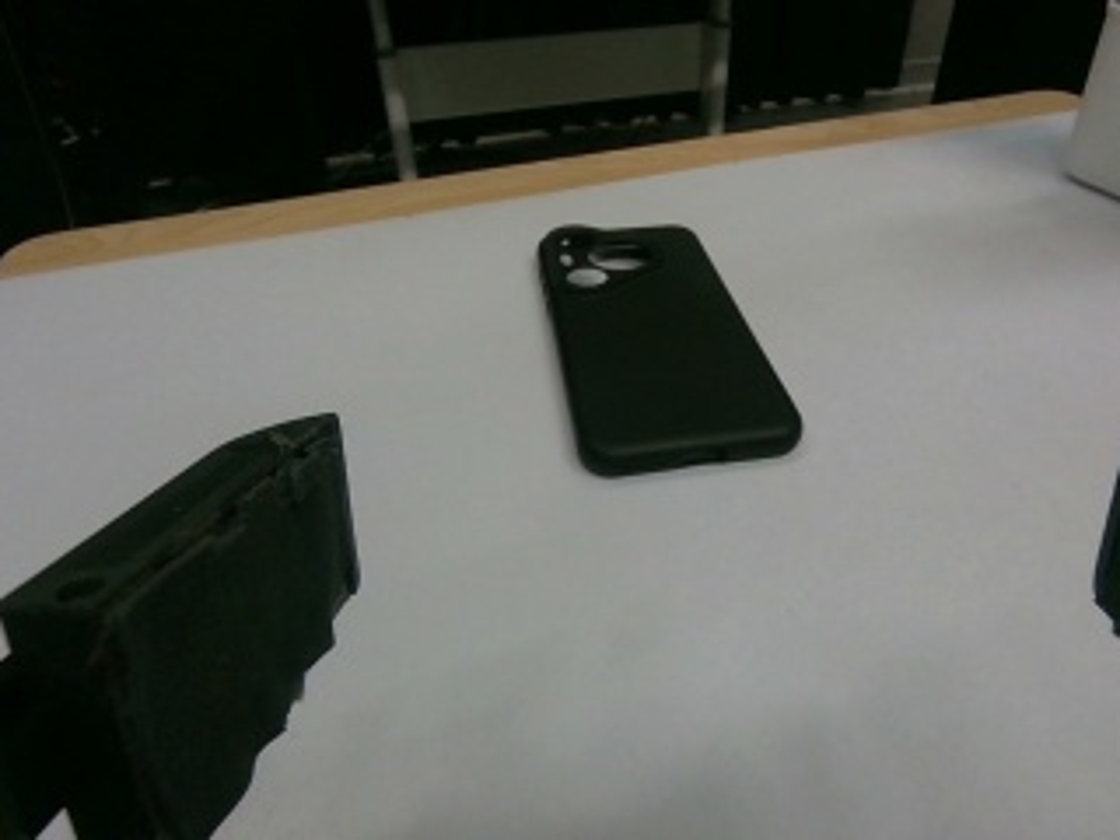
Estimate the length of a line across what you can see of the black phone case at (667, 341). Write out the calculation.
Physical span ≈ 7.6 cm
Opposite edges: (562, 364), (747, 325)
Span in the image = √((747 − 562)² + (364 − 325)²) = 189 px
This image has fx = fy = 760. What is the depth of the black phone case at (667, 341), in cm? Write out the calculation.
Depth = focal length × physical span ÷ span in the image = 760 × 7.6 ÷ 189 = 30.6 cm
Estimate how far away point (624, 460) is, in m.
0.25
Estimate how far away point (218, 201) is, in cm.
171.5
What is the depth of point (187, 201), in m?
1.74
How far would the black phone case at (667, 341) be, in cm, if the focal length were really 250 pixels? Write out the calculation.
Depth = focal length × physical span ÷ span in the image = 250 × 7.6 ÷ 189 = 10.1 cm
